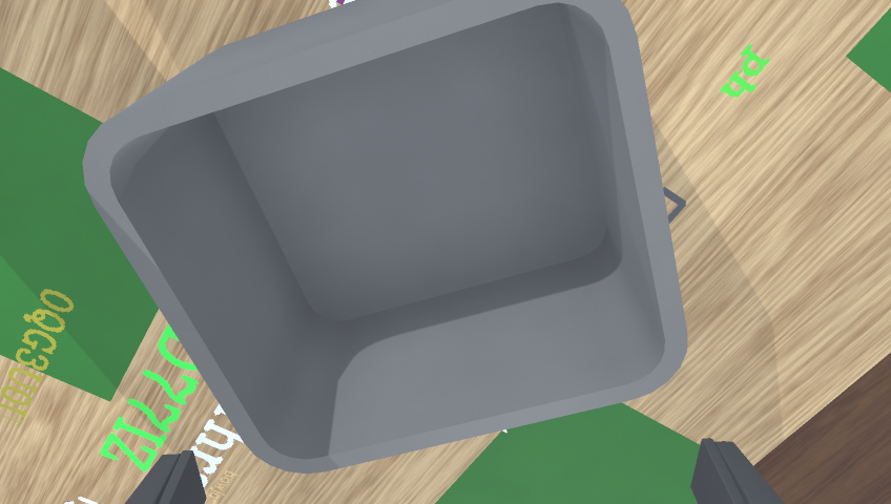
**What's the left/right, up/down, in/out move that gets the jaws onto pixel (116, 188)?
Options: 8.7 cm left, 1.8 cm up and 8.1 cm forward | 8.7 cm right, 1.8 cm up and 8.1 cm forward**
8.7 cm left, 1.8 cm up and 8.1 cm forward

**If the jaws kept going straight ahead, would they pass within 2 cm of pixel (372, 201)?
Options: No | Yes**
No

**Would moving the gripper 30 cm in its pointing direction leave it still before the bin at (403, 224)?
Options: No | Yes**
No

